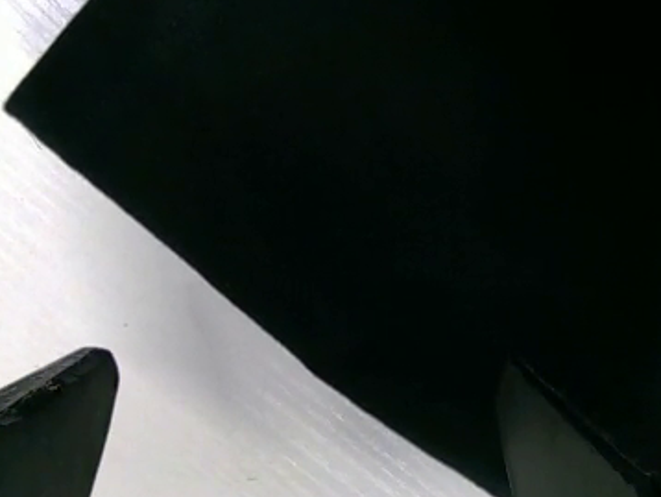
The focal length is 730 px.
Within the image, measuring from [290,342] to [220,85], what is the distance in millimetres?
65

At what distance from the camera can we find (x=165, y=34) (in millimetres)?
147

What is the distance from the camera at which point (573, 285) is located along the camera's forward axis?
0.541ft

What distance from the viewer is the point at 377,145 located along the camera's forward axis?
0.154 metres

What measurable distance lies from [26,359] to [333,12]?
0.442 ft

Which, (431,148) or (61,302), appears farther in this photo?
(61,302)

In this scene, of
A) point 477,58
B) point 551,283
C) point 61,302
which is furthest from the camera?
point 61,302

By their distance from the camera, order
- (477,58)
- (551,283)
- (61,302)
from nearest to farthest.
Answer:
(477,58) < (551,283) < (61,302)

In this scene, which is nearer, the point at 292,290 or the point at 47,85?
the point at 47,85

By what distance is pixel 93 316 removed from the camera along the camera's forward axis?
7.73 inches

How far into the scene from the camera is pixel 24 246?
18.7cm

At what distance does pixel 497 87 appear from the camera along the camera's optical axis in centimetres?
14.6

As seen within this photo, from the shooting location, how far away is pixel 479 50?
0.142 meters

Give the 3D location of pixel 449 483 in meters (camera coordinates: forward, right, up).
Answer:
(0.212, 0.035, -0.070)

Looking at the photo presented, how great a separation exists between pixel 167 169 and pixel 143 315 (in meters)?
0.050

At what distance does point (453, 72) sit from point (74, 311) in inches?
4.68

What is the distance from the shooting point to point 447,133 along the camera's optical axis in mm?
151

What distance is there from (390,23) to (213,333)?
0.095m

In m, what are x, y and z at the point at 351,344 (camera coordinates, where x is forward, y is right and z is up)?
(0.179, 0.005, -0.024)

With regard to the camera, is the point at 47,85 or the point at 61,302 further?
the point at 61,302

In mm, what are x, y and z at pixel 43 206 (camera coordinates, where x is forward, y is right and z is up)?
(180, -71, 10)

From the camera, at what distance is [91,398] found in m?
0.137

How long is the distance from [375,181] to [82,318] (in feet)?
0.306
